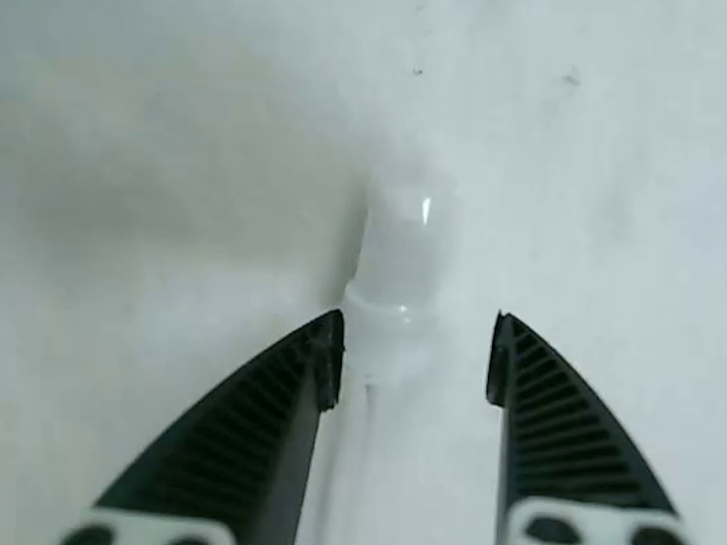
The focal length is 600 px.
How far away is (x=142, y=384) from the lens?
0.496 ft

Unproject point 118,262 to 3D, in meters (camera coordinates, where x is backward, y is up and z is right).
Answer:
(-0.139, 0.002, -0.055)

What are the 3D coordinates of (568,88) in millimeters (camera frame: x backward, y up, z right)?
(-120, 37, 41)

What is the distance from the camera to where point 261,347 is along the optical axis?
0.145 m

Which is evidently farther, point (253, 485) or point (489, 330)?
point (489, 330)

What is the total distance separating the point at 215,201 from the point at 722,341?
0.398 feet

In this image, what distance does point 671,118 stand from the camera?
0.122 m

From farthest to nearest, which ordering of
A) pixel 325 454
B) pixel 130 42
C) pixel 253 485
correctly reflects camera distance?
pixel 325 454
pixel 130 42
pixel 253 485

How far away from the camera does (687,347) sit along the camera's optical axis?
141mm

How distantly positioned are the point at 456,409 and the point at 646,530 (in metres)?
0.074

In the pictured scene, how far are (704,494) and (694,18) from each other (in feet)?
0.393

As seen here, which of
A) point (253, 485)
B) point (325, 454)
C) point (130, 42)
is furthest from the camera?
point (325, 454)

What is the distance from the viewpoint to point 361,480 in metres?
0.162

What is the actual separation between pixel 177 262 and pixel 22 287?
0.036m

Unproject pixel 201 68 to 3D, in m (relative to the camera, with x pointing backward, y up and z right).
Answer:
(-0.121, 0.040, -0.032)

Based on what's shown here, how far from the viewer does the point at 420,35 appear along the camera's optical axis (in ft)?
0.385

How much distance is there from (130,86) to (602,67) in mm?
94

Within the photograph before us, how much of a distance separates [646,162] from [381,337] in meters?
0.070

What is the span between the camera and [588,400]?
10.2cm

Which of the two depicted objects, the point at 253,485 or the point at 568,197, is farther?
the point at 568,197

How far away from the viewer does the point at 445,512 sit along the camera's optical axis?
0.165 m

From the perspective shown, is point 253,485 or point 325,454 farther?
point 325,454

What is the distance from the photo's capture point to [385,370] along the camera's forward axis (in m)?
0.148
